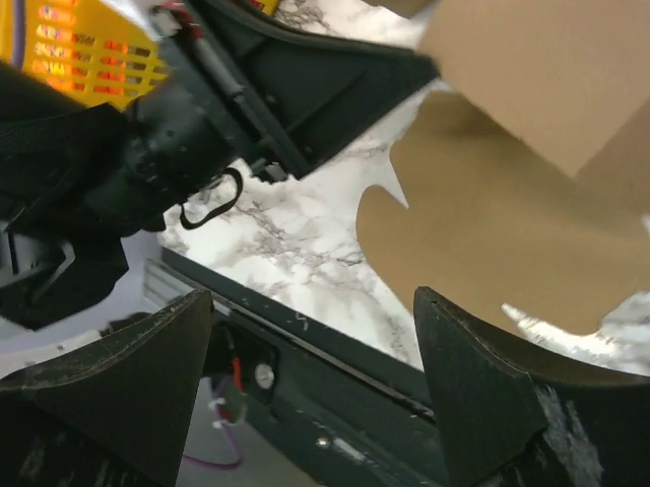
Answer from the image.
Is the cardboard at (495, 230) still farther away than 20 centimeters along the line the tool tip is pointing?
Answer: no
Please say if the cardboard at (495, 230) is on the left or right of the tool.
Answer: right
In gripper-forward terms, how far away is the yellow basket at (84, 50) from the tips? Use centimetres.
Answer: 28.3
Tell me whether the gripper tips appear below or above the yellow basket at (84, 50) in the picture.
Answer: below
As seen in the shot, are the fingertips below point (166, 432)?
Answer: no
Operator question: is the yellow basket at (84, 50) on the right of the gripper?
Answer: no
